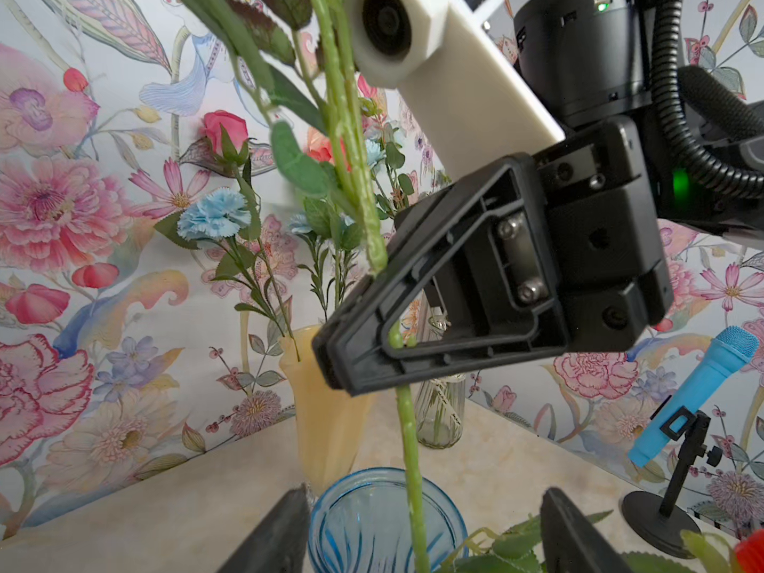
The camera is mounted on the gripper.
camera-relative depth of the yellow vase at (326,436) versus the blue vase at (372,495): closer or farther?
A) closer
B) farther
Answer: B
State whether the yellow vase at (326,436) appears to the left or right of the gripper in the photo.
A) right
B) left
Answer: B
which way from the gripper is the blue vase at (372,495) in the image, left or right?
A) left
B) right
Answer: A
